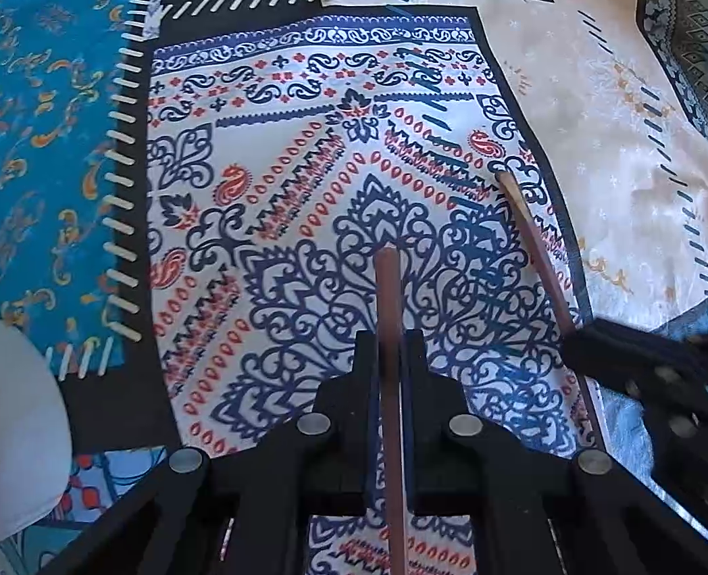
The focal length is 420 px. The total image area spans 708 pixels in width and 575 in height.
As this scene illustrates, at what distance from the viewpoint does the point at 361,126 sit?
0.160m

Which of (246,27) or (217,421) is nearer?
(217,421)

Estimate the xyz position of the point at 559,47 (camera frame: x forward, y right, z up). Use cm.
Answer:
(18.9, 11.8, 13.7)

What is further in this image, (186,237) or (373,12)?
(373,12)

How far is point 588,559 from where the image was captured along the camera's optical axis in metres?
0.050

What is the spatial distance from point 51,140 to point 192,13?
94 millimetres

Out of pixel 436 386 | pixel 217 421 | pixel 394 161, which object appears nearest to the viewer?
pixel 436 386

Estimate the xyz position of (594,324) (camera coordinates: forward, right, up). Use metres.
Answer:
(0.138, 0.090, -0.016)

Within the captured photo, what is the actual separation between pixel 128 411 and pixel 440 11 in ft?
0.770

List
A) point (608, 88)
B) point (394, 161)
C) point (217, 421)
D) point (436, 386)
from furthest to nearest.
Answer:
point (608, 88), point (394, 161), point (217, 421), point (436, 386)

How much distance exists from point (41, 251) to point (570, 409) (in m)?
0.228

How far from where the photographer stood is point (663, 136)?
7.46 inches

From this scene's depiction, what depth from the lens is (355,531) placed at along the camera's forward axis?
133mm

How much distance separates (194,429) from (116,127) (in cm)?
12.6

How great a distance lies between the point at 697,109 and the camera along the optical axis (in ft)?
0.689

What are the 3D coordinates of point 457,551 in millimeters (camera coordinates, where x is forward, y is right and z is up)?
(135, 37, -104)

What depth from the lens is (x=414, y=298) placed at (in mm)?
153

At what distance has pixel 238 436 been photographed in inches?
5.29

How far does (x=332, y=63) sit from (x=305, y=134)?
4.2cm

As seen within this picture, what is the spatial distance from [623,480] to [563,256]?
0.122 m

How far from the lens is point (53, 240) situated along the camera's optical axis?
0.137 meters

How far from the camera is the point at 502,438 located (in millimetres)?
75

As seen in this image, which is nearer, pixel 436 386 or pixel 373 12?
pixel 436 386
